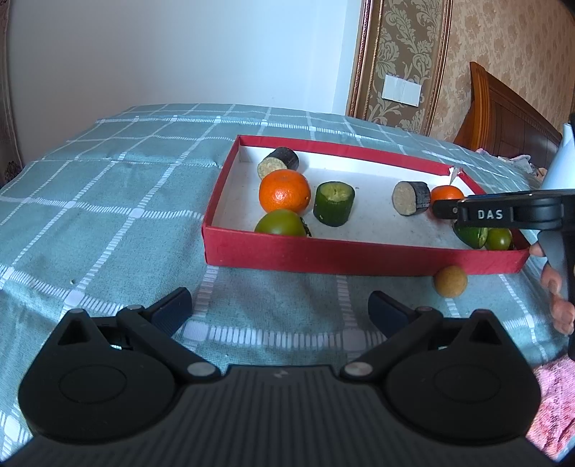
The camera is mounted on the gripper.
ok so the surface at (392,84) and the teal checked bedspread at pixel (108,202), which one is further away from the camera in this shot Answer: Looks like the surface at (392,84).
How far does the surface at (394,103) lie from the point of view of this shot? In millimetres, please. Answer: Roughly 826 millimetres from the viewpoint.
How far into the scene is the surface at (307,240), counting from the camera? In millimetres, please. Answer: I'd estimate 161 millimetres.
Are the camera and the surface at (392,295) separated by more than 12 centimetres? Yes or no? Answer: Yes.
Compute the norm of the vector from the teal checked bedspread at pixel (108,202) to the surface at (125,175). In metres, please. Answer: 0.057 metres or so.
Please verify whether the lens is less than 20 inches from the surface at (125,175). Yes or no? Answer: Yes.
